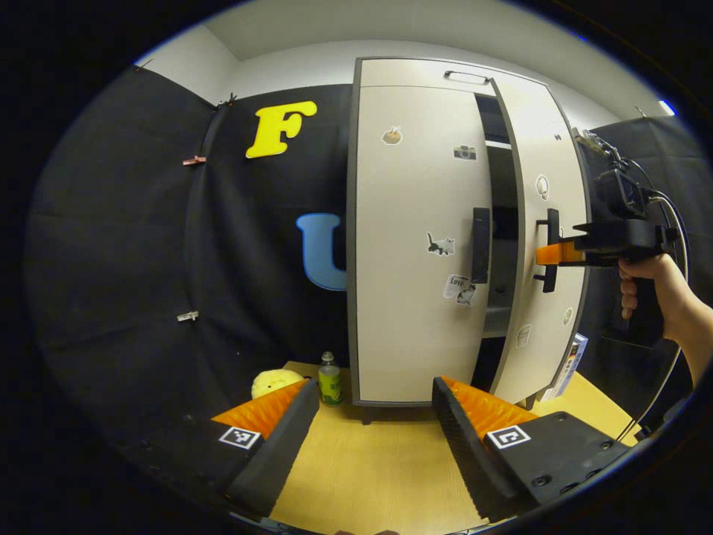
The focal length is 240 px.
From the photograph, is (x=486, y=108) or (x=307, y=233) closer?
(x=486, y=108)

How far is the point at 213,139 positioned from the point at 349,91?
24.11 inches

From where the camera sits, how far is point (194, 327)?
770 mm

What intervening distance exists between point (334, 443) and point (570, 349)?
64.5 centimetres

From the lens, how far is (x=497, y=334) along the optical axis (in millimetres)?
421

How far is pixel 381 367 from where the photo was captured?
455 millimetres

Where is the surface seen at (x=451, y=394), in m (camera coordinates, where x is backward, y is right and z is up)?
(-0.113, 0.054, -0.084)

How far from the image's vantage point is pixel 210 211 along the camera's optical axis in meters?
0.78

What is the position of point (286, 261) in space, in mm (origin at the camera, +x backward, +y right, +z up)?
(-829, -253, 23)

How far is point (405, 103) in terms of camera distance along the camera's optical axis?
1.207 ft

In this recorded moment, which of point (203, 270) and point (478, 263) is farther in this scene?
point (203, 270)

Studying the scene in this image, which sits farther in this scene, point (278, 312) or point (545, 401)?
point (278, 312)

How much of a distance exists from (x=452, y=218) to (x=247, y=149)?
83.9cm

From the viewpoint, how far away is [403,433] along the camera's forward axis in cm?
48.6

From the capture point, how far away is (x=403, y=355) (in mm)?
443

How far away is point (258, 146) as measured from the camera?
765 millimetres

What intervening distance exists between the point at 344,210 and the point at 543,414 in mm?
967
